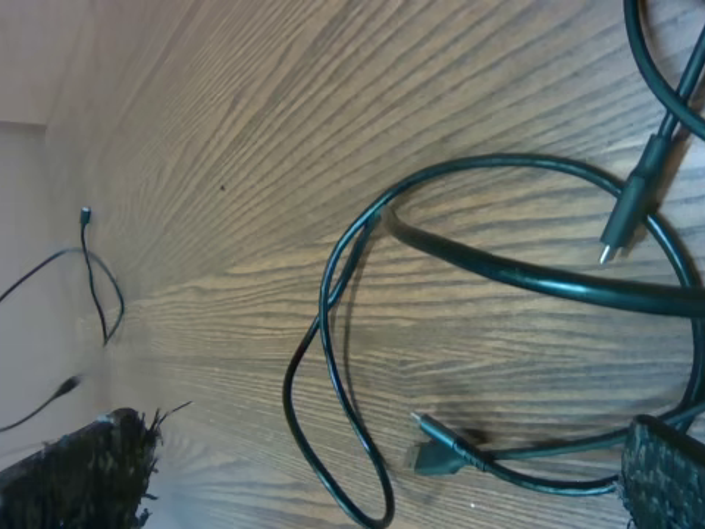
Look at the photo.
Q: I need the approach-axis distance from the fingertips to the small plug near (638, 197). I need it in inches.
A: 2.5 in
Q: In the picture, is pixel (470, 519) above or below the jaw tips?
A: Below
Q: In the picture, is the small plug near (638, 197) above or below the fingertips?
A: Above
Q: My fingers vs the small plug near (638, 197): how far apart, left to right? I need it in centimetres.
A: Right 7.2 cm
